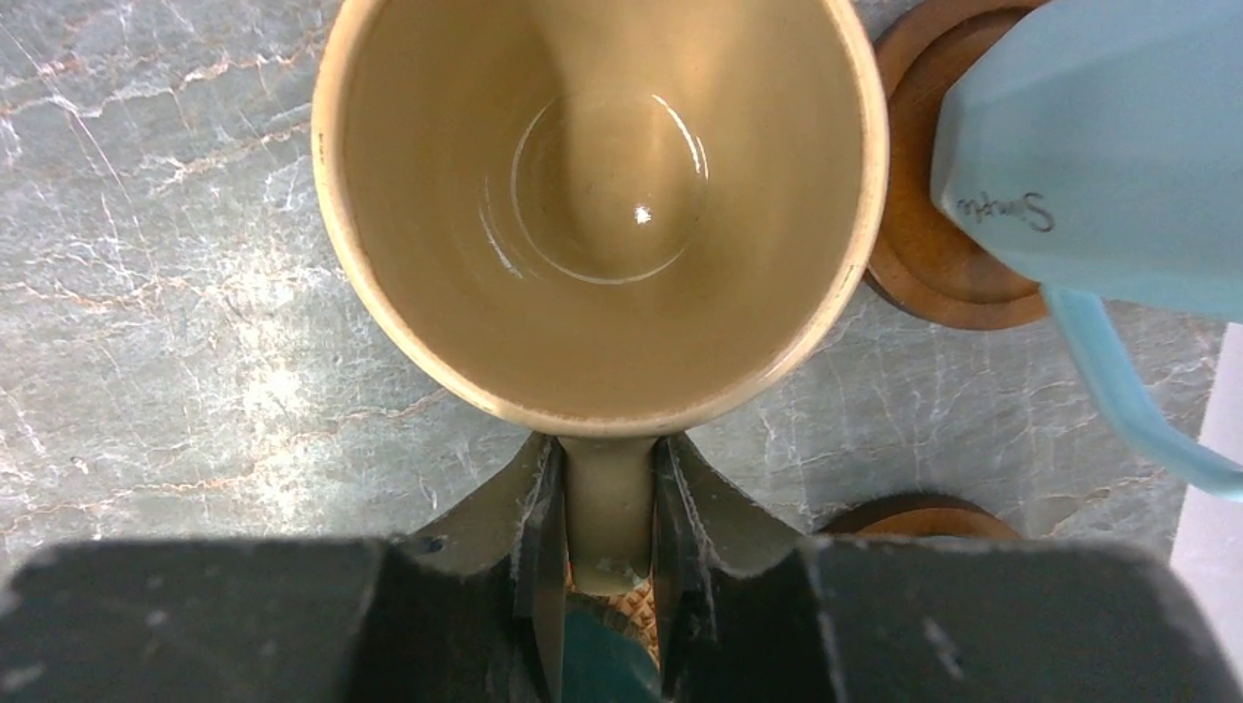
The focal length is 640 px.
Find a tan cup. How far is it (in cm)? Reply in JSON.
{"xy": [601, 161], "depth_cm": 16.6}
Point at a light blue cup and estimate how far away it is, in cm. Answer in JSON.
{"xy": [1089, 154], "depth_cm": 12.7}
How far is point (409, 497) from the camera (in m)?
0.209
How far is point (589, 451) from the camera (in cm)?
12.0
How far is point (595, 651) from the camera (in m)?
0.182
